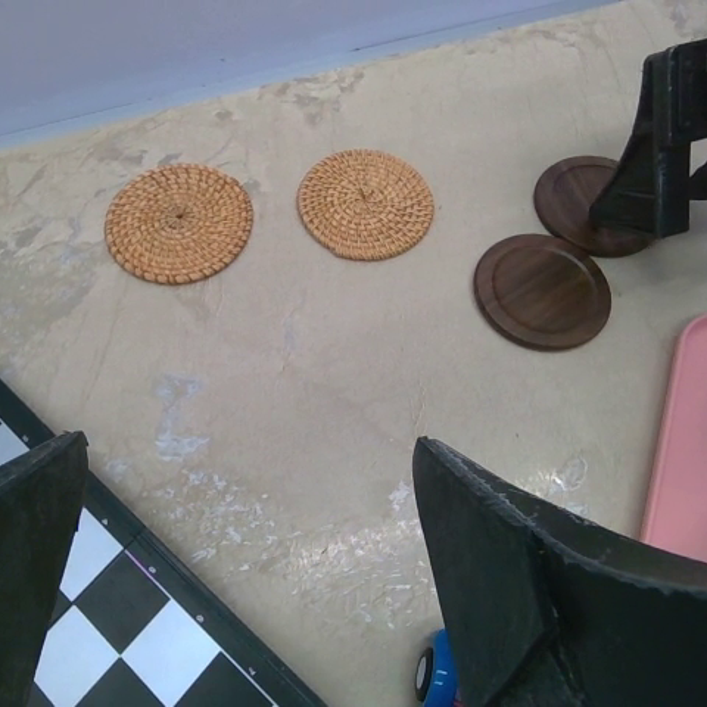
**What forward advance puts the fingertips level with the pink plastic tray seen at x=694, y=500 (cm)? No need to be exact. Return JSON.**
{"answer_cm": 7}

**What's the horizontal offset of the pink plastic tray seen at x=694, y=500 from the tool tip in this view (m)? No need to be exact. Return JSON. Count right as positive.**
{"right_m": 0.25}

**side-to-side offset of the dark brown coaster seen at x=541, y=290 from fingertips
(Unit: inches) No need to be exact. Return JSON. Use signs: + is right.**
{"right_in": 7}

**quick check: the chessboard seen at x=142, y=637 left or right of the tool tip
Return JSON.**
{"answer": "left"}

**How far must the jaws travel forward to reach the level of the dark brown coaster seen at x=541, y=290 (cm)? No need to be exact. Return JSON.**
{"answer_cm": 21}

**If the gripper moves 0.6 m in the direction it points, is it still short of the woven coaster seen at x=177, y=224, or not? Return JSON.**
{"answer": false}

